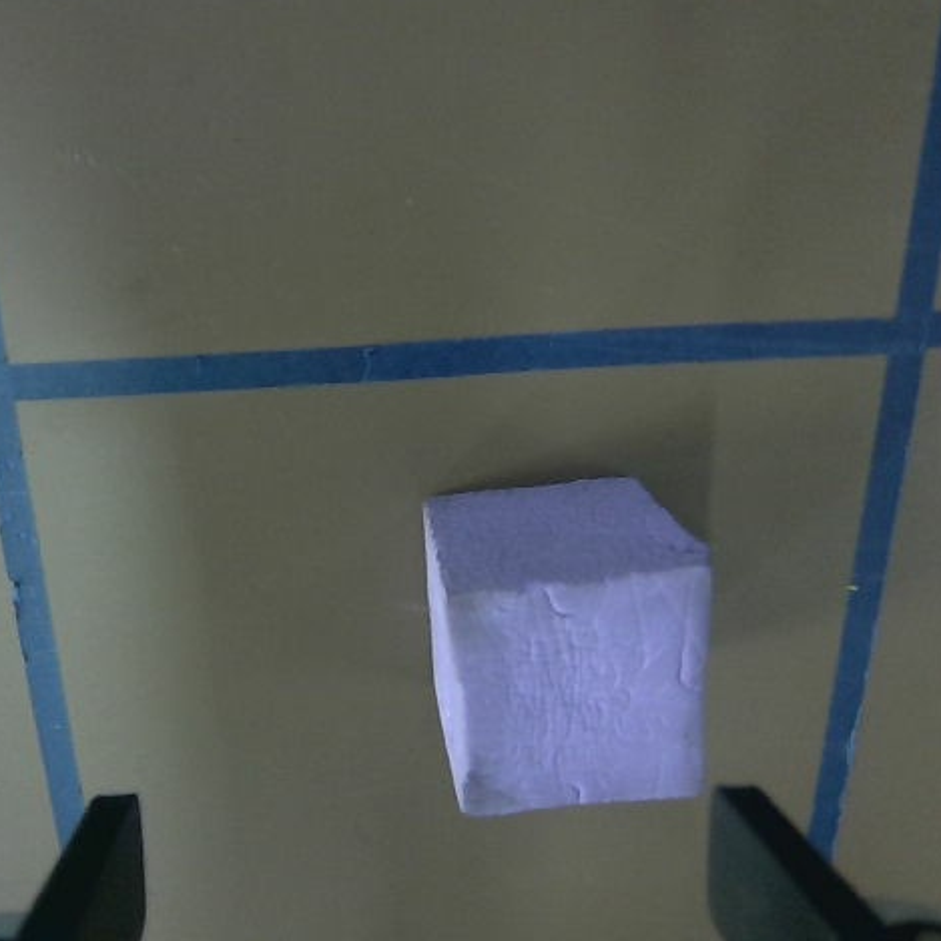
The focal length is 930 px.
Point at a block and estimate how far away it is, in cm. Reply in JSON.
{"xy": [566, 649], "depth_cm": 20.4}
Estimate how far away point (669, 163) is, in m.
0.224
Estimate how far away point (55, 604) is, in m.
0.263
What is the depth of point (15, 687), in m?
0.272
